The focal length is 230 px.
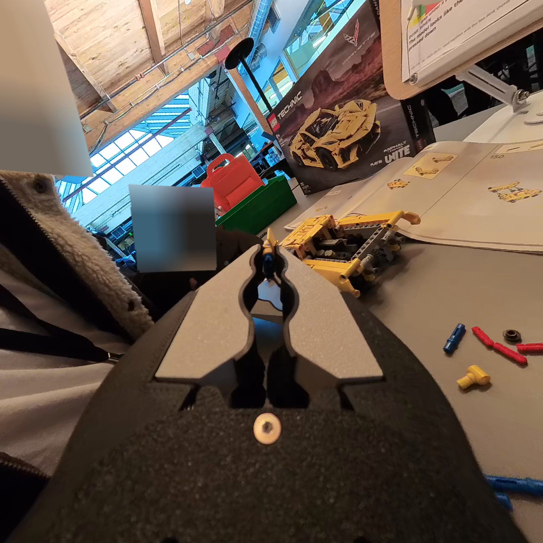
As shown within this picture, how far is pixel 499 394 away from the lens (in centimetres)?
12.7

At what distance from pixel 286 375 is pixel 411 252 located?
0.629 ft

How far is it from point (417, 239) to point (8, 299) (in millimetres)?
413

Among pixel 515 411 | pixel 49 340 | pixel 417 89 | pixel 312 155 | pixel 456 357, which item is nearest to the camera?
pixel 515 411

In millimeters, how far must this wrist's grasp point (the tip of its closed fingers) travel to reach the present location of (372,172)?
499

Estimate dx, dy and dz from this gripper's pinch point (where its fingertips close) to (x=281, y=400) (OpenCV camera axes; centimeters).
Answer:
(1.0, 13.1, 5.2)

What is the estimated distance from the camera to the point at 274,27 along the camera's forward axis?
4798mm

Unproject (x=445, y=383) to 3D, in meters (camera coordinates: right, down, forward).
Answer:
(0.111, 0.071, 0.145)

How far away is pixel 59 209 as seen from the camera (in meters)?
0.26

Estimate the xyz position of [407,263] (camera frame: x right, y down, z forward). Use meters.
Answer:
(0.148, -0.008, 0.248)

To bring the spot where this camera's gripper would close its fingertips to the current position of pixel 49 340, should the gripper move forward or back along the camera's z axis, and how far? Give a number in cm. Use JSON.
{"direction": "forward", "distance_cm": 5.9}

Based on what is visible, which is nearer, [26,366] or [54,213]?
[26,366]

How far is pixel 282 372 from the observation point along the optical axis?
0.23 m

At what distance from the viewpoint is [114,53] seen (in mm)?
3591

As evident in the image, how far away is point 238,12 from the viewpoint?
14.814ft

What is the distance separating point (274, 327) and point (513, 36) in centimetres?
40.3

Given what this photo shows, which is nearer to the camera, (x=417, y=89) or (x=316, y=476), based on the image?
(x=316, y=476)

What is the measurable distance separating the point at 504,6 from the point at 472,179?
16.1 cm

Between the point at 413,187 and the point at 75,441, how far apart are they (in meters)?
0.39

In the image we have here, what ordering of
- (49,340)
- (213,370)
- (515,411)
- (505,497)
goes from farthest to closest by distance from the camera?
(49,340) > (515,411) > (505,497) > (213,370)

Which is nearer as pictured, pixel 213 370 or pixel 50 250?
pixel 213 370

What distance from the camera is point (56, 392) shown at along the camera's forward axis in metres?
0.19

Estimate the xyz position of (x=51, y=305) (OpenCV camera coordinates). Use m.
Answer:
(-0.245, 0.037, 0.254)

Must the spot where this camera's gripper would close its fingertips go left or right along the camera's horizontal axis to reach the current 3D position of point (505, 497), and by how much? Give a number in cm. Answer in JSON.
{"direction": "right", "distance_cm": 10.1}

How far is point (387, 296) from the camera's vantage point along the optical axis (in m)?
0.23

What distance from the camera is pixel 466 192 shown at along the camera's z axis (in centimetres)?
27.3

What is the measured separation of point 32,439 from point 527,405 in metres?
0.31
